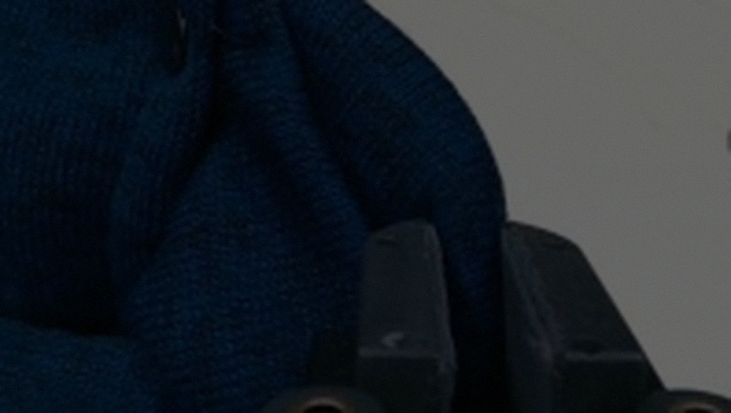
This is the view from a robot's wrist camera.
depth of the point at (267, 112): 10.3 cm
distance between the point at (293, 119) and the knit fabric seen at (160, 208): 2.3 cm
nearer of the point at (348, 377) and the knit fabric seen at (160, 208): the point at (348, 377)
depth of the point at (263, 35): 10.4 cm
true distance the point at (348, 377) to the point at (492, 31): 29.6 cm
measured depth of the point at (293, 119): 10.2 cm
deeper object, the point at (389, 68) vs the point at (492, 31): the point at (492, 31)
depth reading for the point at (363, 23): 9.8 cm
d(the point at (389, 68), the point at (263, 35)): 1.8 cm
